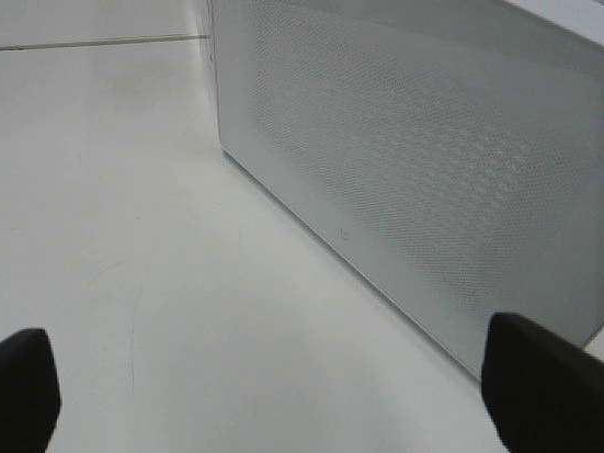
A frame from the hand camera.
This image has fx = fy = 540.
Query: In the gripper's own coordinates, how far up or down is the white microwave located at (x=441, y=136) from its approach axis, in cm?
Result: Up: 2.1 centimetres.
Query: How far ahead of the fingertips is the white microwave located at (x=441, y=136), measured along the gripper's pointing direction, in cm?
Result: Approx. 18.5 centimetres.
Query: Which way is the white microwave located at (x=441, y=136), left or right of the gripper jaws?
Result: Right.
